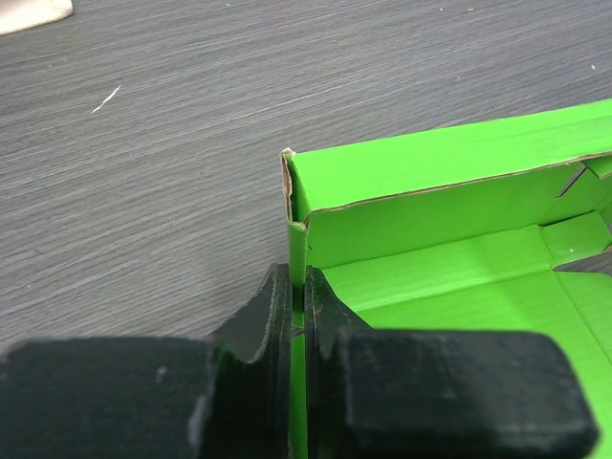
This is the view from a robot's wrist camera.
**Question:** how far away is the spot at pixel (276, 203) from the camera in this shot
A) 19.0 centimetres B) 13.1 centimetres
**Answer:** A) 19.0 centimetres

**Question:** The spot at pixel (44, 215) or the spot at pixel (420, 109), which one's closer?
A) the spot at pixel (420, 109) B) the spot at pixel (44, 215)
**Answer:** B) the spot at pixel (44, 215)

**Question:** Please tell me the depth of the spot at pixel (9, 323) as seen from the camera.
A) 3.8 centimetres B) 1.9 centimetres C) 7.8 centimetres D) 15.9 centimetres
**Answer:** D) 15.9 centimetres

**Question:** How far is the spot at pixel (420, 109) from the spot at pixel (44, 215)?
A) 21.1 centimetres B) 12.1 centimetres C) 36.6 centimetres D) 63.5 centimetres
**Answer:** A) 21.1 centimetres

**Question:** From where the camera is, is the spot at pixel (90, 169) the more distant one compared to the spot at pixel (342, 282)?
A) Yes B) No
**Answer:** A) Yes

